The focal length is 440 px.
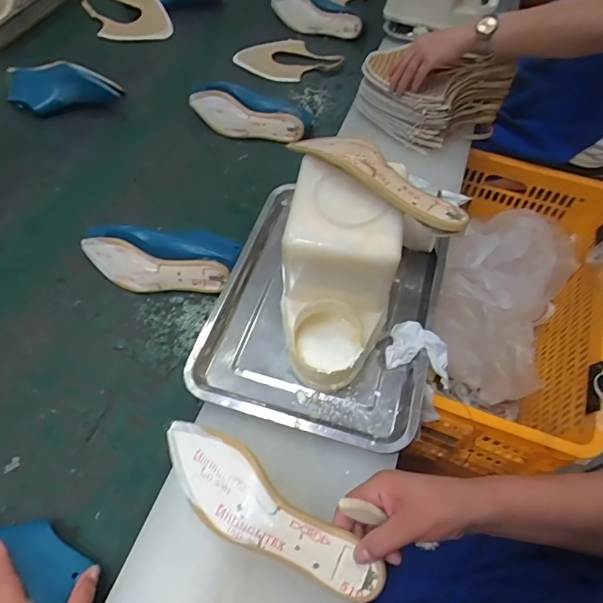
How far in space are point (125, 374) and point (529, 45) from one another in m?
0.78

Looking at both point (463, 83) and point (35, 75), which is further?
point (35, 75)

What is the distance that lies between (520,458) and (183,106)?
0.95 meters

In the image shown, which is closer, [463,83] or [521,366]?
[463,83]

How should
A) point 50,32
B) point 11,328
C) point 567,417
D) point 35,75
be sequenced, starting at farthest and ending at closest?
point 50,32, point 35,75, point 567,417, point 11,328

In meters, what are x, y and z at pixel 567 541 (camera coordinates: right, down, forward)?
(0.240, 0.217, 0.388)

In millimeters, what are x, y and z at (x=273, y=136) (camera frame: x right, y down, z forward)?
(-57, -340, 910)

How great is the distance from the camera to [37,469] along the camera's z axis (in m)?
0.55

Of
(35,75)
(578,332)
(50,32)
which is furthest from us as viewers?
(50,32)

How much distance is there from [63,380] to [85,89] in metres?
0.66

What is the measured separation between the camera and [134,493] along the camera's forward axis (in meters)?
0.54

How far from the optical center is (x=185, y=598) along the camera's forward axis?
0.42m

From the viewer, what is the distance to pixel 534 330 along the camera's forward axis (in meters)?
1.00

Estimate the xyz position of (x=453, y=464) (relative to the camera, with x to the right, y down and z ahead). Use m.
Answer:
(0.318, 0.342, 0.908)

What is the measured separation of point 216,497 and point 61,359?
0.36 metres

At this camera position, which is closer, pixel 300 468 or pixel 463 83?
pixel 300 468

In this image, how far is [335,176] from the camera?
0.50 m

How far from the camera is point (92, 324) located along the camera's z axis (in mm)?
669

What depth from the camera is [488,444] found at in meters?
0.74

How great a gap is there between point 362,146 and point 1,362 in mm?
581

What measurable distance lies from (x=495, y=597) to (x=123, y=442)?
0.46 m

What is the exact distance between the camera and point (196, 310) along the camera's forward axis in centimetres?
68.0

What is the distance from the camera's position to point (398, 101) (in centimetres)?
79.5
